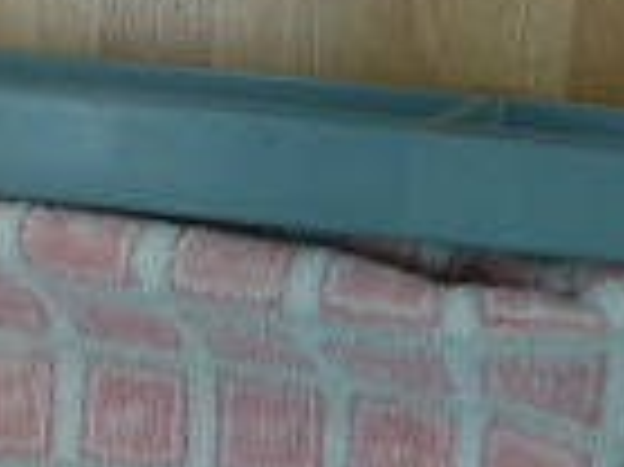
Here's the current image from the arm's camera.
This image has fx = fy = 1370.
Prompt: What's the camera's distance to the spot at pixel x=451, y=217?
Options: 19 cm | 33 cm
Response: 19 cm

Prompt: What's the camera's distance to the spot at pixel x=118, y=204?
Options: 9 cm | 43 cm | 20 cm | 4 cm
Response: 20 cm

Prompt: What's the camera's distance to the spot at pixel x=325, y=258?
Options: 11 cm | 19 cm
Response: 19 cm

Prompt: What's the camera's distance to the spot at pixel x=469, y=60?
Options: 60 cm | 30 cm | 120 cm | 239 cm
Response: 30 cm

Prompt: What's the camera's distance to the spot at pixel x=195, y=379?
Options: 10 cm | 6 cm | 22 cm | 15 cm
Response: 22 cm

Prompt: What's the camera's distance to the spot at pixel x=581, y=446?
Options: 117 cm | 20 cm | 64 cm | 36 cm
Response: 20 cm

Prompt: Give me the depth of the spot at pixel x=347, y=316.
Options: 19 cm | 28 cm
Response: 19 cm

